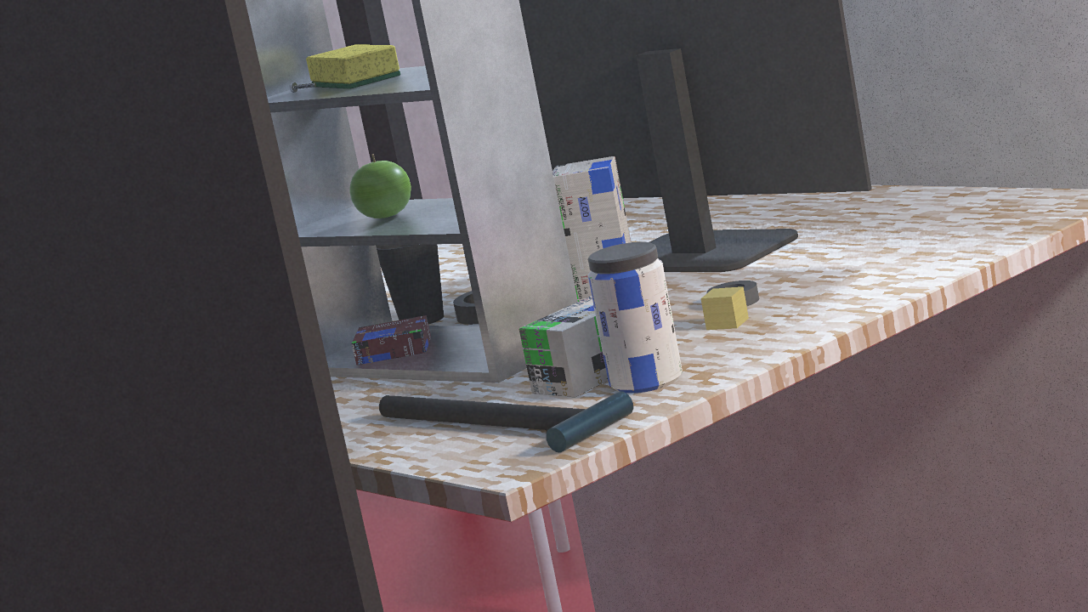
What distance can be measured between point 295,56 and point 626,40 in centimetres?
46.4

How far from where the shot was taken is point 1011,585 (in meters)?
3.100

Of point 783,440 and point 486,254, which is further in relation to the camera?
point 783,440

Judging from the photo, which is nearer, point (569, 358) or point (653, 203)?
point (569, 358)

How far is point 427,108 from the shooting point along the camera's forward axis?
6378mm

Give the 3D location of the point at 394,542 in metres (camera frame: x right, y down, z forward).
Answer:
(-0.339, 0.538, 4.837)

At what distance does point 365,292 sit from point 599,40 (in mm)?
473

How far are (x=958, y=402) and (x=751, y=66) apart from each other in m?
0.662

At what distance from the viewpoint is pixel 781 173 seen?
8.954ft

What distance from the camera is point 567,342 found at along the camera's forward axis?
2309mm

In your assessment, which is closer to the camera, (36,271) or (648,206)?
(36,271)

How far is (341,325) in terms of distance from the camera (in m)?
2.680

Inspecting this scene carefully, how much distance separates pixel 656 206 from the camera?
3206 millimetres

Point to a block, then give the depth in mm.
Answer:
(724,308), 2464 mm

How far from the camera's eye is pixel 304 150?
2629 millimetres

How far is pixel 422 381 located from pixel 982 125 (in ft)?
2.929

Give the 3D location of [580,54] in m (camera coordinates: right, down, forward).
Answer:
(0.050, -0.339, 2.875)

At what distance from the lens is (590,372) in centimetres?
233.7
